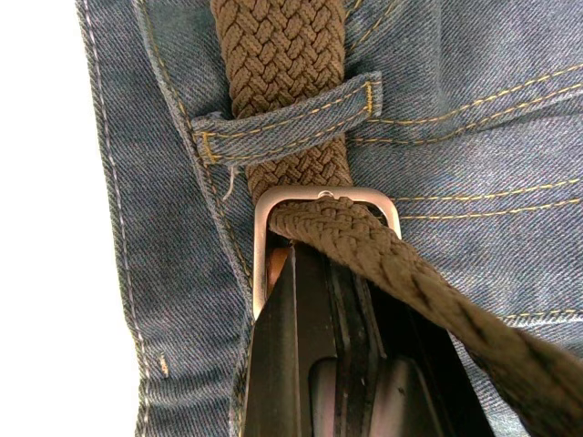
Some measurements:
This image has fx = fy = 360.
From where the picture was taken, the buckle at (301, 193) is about 92 mm away.
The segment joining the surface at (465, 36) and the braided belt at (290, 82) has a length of 59 mm.
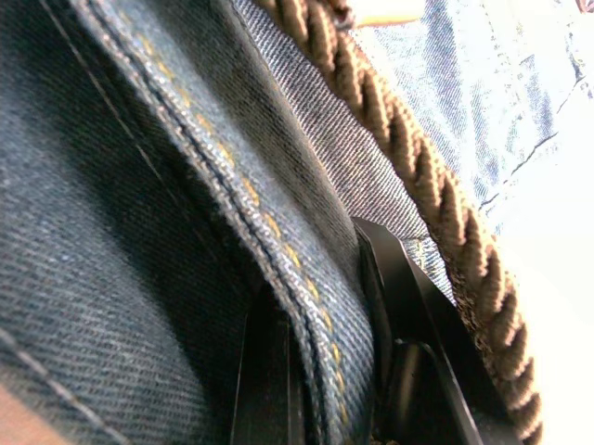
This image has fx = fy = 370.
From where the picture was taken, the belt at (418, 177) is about 63 mm away.
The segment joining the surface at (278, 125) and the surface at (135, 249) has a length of 39 mm.
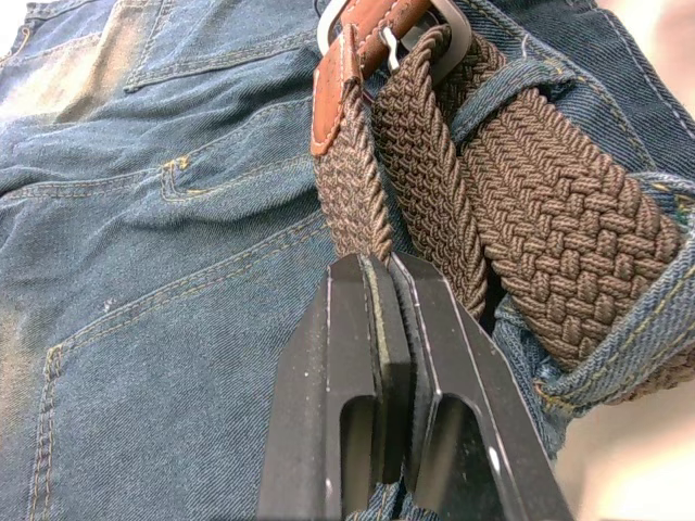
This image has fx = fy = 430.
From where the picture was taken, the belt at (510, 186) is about 106 mm away.
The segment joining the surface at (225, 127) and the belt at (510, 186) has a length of 177 mm.
